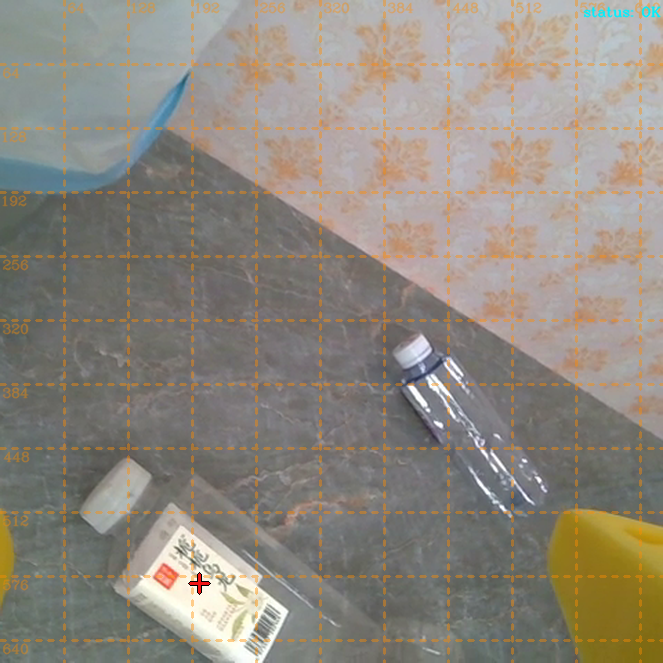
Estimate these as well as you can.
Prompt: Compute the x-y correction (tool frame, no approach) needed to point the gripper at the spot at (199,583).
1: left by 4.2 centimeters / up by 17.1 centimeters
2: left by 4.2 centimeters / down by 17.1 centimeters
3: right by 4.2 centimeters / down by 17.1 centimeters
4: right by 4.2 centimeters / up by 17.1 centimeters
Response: 2

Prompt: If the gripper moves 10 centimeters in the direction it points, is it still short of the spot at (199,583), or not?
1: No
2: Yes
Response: 2

